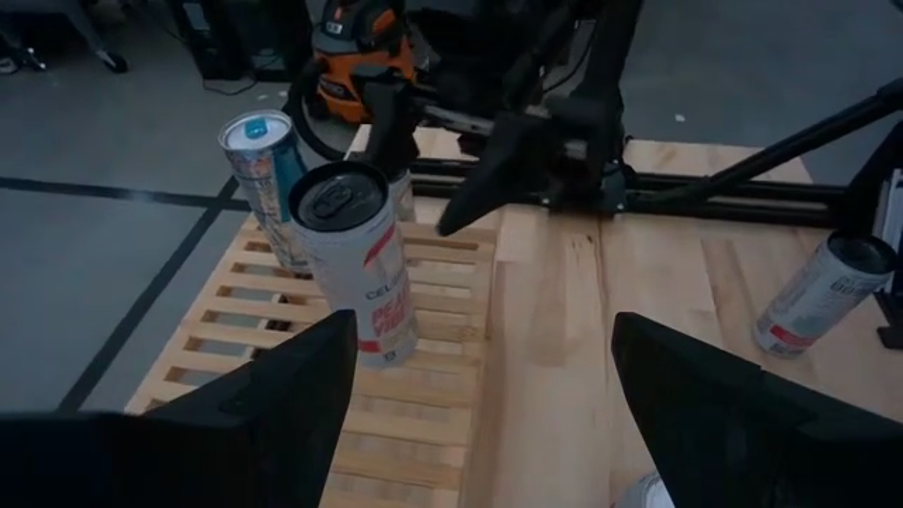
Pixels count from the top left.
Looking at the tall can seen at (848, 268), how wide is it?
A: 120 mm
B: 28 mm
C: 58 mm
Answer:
C
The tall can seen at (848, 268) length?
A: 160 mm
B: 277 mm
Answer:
A
